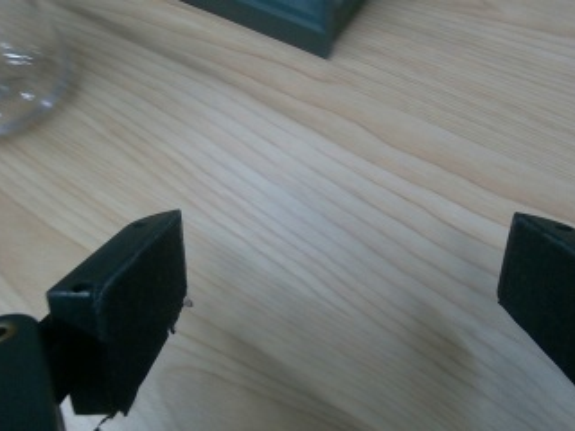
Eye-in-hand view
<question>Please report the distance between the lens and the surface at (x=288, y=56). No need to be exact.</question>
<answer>About 19 centimeters.</answer>
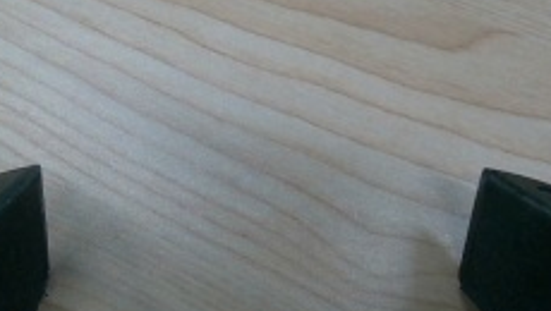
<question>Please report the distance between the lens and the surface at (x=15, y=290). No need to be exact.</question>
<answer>About 7 centimeters.</answer>
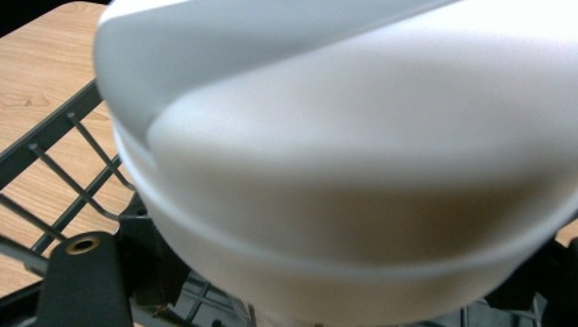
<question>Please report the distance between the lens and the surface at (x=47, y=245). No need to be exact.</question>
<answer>About 13 centimeters.</answer>
